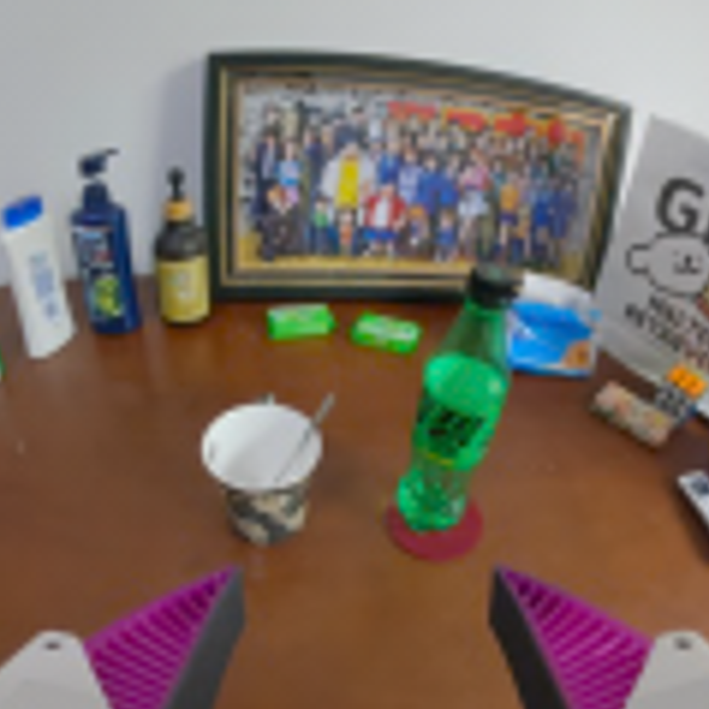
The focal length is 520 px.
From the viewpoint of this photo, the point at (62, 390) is 560mm away.
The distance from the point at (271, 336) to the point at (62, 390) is 279mm.
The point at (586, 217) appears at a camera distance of 749mm.
